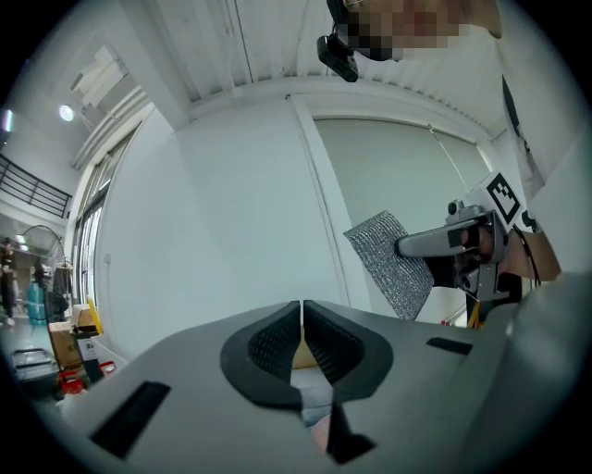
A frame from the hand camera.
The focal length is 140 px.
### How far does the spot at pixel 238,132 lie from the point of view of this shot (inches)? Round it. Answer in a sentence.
The camera is separated from the spot at pixel 238,132 by 34 in.

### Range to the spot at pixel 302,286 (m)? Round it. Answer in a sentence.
The spot at pixel 302,286 appears at a camera distance of 0.62 m.

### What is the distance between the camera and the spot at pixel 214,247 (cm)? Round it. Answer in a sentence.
From the viewpoint of this photo, the spot at pixel 214,247 is 67 cm away.

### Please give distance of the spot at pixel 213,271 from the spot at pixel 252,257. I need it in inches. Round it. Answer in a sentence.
The distance from the spot at pixel 213,271 to the spot at pixel 252,257 is 9 in.

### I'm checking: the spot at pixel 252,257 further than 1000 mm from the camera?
no

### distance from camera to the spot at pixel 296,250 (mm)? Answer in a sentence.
The spot at pixel 296,250 sits 660 mm from the camera.

